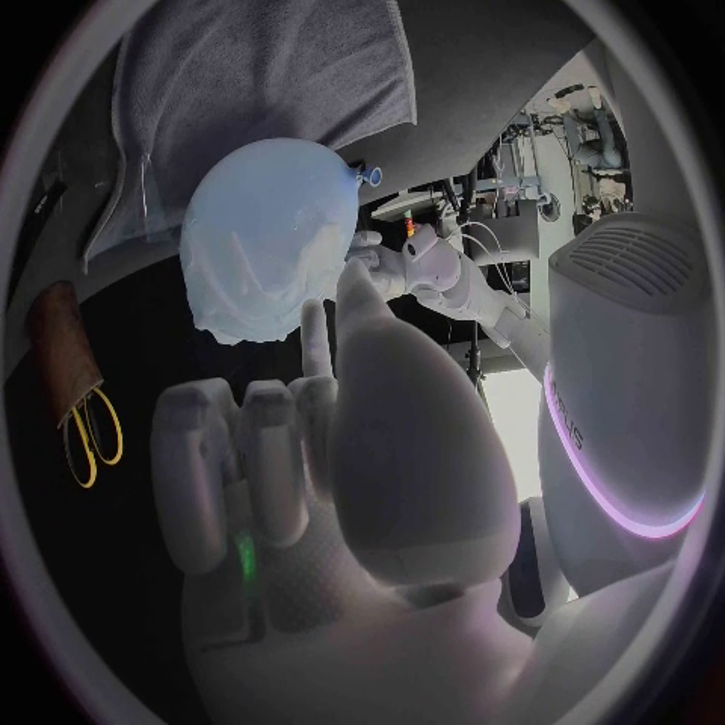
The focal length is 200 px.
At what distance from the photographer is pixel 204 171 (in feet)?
0.433

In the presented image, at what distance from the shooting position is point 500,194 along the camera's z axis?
833 mm

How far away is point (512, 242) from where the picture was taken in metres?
0.908

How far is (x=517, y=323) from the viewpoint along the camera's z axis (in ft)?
1.377

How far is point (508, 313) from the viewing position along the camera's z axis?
0.433 m

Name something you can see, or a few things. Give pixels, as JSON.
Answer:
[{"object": "balloon", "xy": [272, 212]}]

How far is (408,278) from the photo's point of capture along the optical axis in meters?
0.332

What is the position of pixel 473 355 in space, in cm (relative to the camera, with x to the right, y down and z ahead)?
(42.0, -1.8, 66.0)

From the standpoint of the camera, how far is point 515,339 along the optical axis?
42.1cm

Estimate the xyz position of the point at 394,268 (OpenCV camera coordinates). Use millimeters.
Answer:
(64, -127, 324)

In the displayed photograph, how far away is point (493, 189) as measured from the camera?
83.7 centimetres
